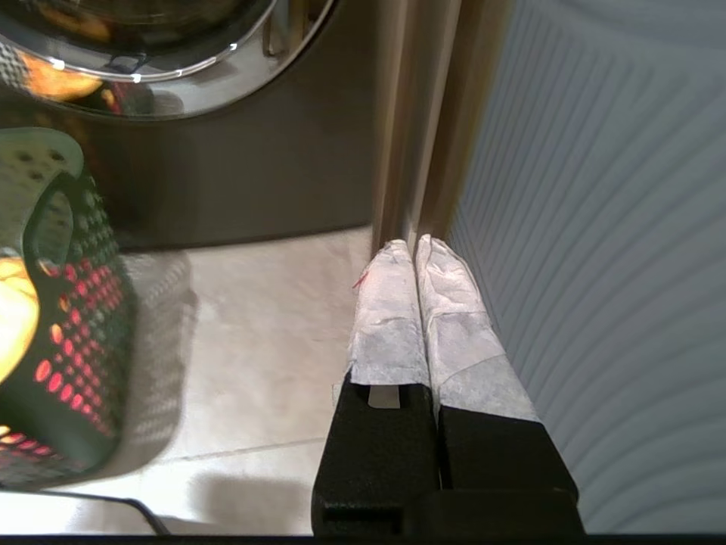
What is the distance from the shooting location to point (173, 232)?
863mm

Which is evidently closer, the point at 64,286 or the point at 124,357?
the point at 64,286

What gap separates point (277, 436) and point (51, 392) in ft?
1.022

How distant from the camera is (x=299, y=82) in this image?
0.677 m

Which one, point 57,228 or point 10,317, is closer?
point 57,228

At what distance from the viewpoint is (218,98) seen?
668 mm

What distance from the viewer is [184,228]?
2.818 ft

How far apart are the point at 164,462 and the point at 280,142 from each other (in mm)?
495

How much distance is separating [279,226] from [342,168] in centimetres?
16.8

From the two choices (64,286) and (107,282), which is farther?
(107,282)

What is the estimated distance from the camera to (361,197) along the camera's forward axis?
87.7 cm

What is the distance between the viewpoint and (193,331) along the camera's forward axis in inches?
32.17

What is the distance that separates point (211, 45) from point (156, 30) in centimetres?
7.1

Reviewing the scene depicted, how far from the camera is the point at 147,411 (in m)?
0.731

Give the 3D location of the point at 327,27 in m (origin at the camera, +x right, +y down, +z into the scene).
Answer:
(-0.046, -0.314, 0.626)

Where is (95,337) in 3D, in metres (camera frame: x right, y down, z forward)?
(-0.337, 0.083, 0.617)

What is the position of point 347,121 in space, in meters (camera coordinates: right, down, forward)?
(-0.024, -0.230, 0.745)

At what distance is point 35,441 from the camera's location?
1.696ft

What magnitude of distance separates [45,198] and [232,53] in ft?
0.927

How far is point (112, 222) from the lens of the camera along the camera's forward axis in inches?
32.62

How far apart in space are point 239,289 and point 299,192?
203 millimetres
